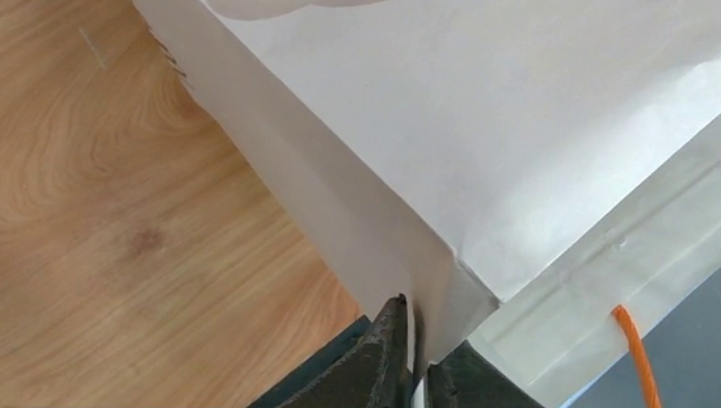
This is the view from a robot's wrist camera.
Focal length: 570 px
Distance of the spot at column 678, row 310 from the lens? Answer: Close to 437 mm.
In this photo, does the spot at column 599, row 81 lie less than 200 mm from the point the shot was taken from? Yes or no? Answer: Yes
What depth does the camera see the spot at column 211, row 228 at? Answer: Depth: 339 mm.
